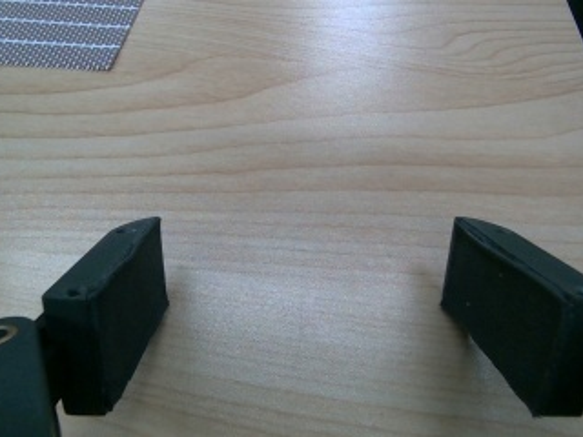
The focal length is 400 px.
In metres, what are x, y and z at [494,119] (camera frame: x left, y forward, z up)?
(-0.069, 0.137, 0.034)

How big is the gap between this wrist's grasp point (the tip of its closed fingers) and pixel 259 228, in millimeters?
13

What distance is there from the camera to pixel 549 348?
63 mm

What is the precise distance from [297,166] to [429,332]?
0.197 feet

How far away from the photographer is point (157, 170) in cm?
12.2

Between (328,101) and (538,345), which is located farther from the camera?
(328,101)

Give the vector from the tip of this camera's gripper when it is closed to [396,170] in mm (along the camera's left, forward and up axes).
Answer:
(-29, 12, 21)

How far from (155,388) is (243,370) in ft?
0.068

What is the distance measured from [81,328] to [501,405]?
0.299 ft

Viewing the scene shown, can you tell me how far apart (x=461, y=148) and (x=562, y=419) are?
0.080 metres

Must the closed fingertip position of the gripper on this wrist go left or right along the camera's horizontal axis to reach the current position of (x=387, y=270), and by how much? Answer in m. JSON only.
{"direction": "right", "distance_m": 0.022}

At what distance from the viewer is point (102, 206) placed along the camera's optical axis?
0.115 metres

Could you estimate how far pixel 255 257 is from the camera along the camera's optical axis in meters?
0.109

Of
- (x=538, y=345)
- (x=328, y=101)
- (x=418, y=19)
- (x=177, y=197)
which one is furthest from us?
(x=418, y=19)

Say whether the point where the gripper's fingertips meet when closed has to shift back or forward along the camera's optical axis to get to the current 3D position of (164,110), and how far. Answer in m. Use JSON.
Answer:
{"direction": "forward", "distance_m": 0.021}

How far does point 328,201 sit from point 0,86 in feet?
0.409

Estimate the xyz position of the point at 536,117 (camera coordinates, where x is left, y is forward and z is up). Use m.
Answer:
(-0.083, 0.138, 0.034)

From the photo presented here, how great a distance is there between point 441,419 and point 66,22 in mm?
189

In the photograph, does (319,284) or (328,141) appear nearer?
(319,284)

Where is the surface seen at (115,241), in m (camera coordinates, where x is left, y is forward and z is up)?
(0.035, 0.077, -0.005)

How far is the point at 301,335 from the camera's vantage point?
0.324 ft

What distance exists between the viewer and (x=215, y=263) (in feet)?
0.352

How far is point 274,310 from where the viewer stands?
102mm

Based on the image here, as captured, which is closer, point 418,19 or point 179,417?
point 179,417

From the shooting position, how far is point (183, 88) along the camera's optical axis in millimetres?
139

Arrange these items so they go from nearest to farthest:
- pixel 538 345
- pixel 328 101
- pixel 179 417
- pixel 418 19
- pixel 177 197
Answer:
1. pixel 538 345
2. pixel 179 417
3. pixel 177 197
4. pixel 328 101
5. pixel 418 19

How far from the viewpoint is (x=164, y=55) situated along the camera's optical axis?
14.7 cm
